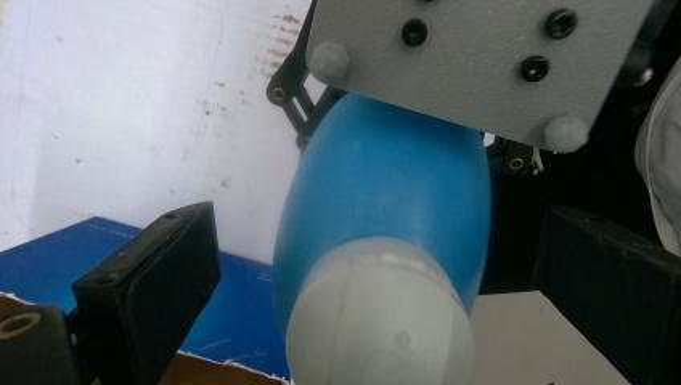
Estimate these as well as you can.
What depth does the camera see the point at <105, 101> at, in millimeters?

355

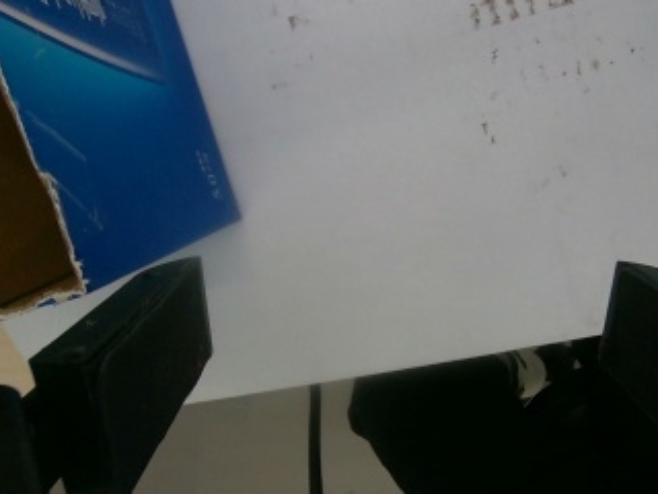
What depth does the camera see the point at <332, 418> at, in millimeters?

1111

